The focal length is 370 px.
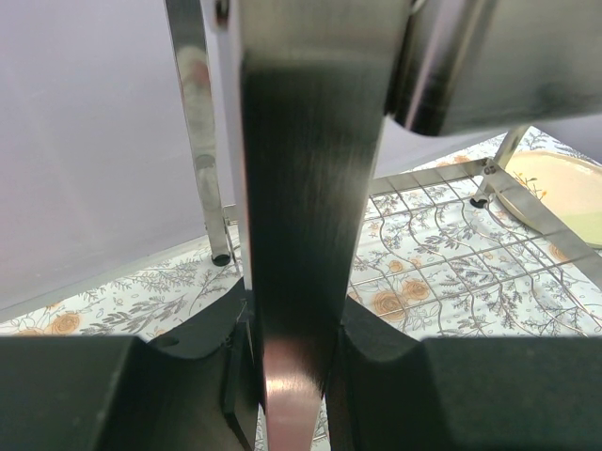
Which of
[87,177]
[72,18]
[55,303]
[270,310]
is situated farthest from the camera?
[55,303]

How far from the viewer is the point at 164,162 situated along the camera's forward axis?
0.40 metres

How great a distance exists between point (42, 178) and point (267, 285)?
0.37 m

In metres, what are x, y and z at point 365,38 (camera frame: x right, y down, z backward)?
(0.009, -0.024, -0.045)

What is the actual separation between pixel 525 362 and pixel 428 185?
54.0 cm

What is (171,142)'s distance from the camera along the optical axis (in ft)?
1.29

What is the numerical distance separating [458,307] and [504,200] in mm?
211

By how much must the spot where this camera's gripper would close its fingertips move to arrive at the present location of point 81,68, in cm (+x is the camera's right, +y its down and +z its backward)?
(-17.9, -15.5, -16.0)

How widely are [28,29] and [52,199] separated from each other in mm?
157

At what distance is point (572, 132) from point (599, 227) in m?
0.27

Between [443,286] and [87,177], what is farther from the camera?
[443,286]

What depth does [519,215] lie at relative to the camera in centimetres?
51.4

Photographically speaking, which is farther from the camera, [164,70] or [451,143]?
[451,143]

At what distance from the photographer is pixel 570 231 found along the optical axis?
1.365 feet

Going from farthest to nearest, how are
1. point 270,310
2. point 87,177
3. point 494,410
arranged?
point 87,177, point 270,310, point 494,410

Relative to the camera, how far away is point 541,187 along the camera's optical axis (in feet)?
1.83

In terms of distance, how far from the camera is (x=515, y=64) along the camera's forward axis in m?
0.04

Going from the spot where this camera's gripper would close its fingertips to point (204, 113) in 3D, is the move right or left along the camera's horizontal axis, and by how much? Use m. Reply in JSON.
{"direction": "left", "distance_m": 0.063}

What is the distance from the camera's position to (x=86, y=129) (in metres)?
0.34

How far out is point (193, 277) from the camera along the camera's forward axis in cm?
43.5

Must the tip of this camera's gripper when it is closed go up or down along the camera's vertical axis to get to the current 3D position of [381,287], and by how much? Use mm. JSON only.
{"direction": "down", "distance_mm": 52}

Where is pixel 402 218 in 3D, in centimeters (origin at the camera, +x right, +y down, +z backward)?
(15.1, -1.5, -51.5)

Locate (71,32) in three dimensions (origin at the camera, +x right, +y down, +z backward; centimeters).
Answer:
(-17.8, -15.7, -29.1)

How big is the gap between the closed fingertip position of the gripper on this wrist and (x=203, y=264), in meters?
0.32

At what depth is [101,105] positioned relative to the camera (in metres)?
0.34

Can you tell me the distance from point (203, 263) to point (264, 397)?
1.190ft

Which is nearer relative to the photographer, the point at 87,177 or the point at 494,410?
the point at 494,410
